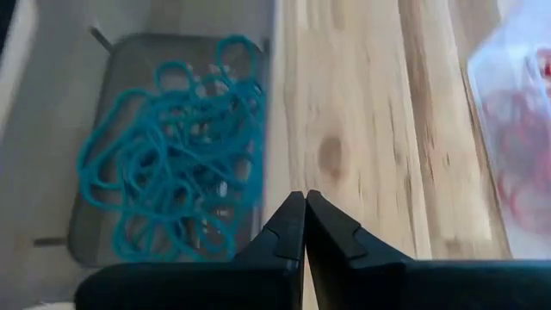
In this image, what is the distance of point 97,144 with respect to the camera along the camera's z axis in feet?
0.627

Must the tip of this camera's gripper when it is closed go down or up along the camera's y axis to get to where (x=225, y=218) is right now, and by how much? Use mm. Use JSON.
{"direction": "down", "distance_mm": 22}

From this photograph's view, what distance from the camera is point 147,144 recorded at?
170 mm

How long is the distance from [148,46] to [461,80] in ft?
0.810

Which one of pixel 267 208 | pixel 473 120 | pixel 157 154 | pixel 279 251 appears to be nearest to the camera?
pixel 279 251

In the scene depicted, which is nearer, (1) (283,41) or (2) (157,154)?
(2) (157,154)

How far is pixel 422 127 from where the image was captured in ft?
0.686

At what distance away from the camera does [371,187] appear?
19.6 cm

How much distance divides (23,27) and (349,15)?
0.849 feet

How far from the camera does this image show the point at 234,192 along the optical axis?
7.09 inches

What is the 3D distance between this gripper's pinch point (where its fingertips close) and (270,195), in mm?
85

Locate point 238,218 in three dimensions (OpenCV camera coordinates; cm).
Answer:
(-2.8, 4.0, 18.1)

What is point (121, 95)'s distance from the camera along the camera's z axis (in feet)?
0.663

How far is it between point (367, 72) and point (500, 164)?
4.49 inches

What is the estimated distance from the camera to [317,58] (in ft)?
0.725

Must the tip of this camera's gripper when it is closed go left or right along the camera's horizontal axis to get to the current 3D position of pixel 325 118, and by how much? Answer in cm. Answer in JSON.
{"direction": "right", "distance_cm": 2.3}

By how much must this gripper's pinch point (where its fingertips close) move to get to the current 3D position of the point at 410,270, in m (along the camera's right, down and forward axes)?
(0.006, -0.004, -0.073)

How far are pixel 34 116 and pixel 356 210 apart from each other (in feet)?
0.773

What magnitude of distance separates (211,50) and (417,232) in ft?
0.657

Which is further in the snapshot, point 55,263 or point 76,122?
point 76,122

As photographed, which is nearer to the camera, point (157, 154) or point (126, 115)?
point (157, 154)

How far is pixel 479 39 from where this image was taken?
0.231m

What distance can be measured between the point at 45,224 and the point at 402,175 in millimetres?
241

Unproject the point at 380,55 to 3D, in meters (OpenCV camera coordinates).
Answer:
(0.080, -0.080, 0.224)

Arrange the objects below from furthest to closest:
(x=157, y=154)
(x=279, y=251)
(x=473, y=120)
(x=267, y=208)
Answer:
(x=473, y=120) > (x=267, y=208) > (x=157, y=154) > (x=279, y=251)

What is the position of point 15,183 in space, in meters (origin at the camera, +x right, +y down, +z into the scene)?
(-0.177, 0.019, 0.184)

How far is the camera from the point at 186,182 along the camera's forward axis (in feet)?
0.535
